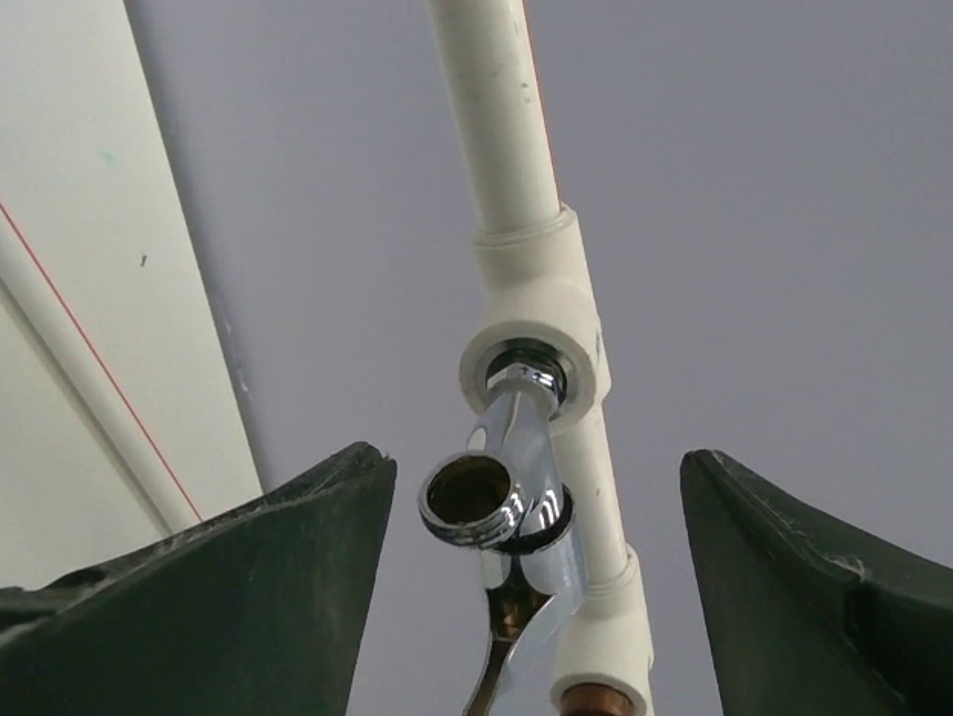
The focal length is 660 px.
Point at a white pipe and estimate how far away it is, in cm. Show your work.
Pixel: (481, 31)
Opposite edges: (455, 119), (539, 102)
Span in the image = sqrt((539 - 455)^2 + (119 - 102)^2) = 86 px
True span: about 2.3 cm
Distance = focal length * true span / span in the image = 660 * 2.3 / 86 = 17.7 cm
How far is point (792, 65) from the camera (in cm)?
50.1
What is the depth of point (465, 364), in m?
0.180
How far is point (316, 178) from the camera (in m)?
0.604
